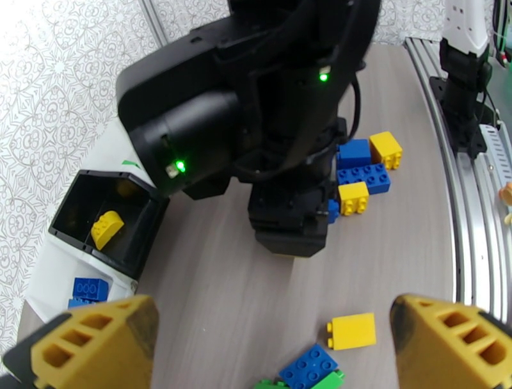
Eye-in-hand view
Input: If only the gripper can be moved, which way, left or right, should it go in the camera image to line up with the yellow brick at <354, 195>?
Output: right
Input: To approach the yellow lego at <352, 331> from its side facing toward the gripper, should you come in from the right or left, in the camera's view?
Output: left
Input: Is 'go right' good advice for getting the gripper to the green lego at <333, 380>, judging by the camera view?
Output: yes
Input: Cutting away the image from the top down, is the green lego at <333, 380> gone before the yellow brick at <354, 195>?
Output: no
